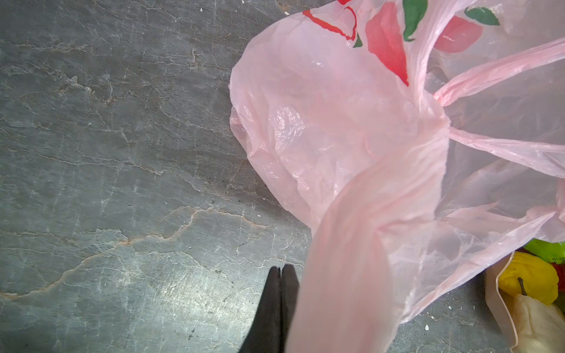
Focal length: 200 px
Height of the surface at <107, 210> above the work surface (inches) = 0.0
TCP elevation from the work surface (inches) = 5.2
